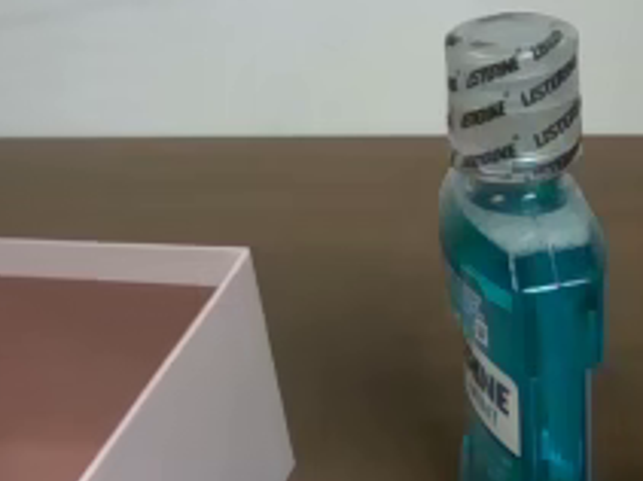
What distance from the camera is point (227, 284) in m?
0.315

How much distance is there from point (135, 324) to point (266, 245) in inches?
7.40

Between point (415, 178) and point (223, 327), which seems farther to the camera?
point (415, 178)

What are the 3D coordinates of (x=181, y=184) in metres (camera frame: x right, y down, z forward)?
(-0.082, -0.034, 0.625)

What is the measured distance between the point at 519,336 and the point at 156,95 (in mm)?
496

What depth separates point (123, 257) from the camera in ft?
1.124

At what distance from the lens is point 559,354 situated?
0.230 meters

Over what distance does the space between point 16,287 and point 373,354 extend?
14.9cm

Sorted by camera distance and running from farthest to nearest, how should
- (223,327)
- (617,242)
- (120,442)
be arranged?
(617,242)
(223,327)
(120,442)

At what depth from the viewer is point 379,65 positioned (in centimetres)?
63.0

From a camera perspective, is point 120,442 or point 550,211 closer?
point 550,211

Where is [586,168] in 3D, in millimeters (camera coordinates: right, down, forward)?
(156, -42, 567)

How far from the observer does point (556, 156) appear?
0.226 metres

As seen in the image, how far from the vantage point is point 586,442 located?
252 millimetres

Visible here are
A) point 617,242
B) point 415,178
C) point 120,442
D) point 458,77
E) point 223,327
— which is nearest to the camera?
point 458,77

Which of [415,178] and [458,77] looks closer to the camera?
[458,77]

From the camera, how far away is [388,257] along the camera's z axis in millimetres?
506

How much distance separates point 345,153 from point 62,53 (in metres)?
0.205

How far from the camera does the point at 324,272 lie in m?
0.502

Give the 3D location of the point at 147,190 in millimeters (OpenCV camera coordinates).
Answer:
(-101, -30, 621)

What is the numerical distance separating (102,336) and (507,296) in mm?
179

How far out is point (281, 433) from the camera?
1.200 ft

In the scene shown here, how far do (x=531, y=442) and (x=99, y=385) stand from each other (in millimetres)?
184
